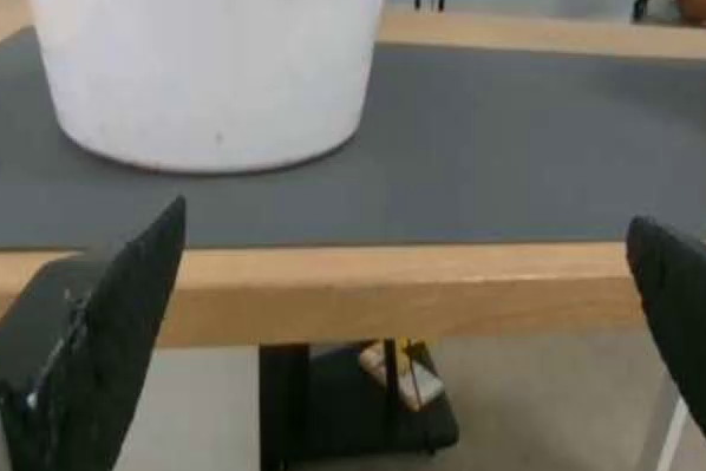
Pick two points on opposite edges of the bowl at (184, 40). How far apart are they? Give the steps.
True span ≈ 18.6 cm
Edges: (33, 24), (372, 60)
Apparent span = √((372 - 33)² + (60 - 24)²) = 341 px
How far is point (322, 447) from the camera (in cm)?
121.2
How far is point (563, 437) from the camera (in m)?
1.391
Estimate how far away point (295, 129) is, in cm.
32.0
